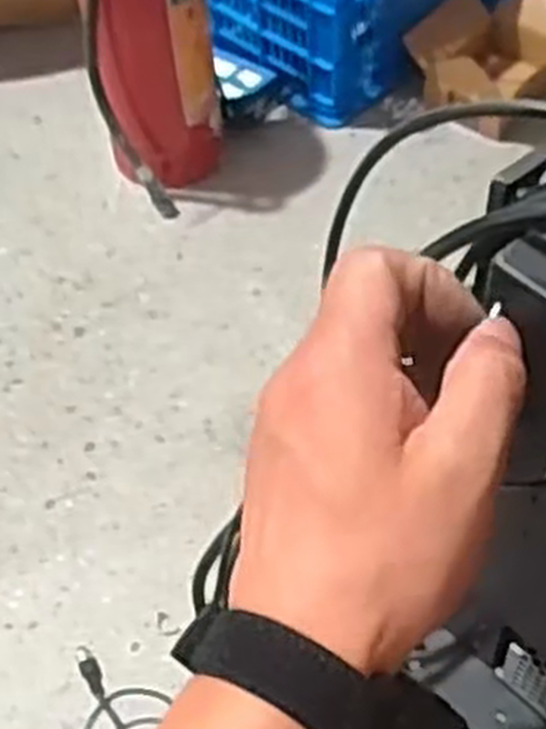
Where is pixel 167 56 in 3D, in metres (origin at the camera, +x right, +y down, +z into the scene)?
(-0.112, -0.327, 1.253)

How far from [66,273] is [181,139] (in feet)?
0.671

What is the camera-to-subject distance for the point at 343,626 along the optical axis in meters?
0.295

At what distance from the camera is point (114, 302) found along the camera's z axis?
126.7 cm

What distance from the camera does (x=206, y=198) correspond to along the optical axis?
4.365 ft

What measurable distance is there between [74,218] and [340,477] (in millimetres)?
1106

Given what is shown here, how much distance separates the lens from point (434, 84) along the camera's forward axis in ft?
4.630

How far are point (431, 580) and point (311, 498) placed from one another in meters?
0.041

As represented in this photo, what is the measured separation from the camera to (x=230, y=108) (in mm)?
1428

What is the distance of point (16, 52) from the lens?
1.527m

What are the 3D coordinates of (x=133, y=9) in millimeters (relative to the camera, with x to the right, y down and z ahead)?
(-143, -364, 1218)

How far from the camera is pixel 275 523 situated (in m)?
0.312

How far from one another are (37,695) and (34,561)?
14.5 cm

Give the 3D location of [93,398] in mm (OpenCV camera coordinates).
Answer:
(-190, 40, 1189)

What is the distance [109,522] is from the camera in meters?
1.091

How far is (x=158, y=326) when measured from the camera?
1.234m
